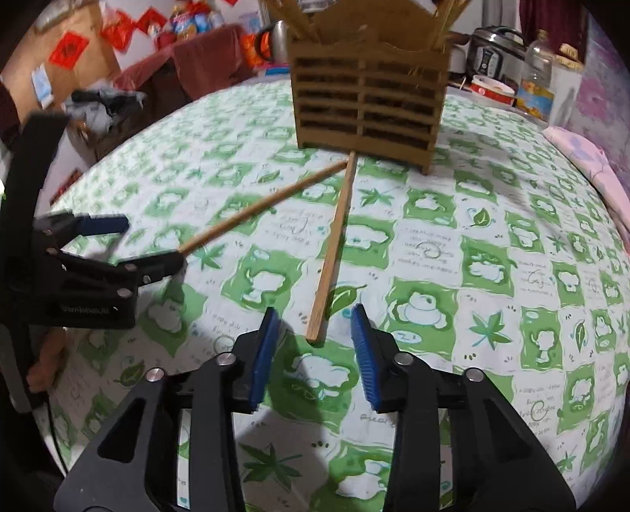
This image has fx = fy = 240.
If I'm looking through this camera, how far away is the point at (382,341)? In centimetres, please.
Somewhere near 8.8 centimetres.

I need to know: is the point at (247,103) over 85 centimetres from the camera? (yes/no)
no

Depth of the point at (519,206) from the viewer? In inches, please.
6.7 inches.

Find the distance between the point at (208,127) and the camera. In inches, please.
The depth is 12.9 inches.

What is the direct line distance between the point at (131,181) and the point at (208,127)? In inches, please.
Just about 6.1 inches.

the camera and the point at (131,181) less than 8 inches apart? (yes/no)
no

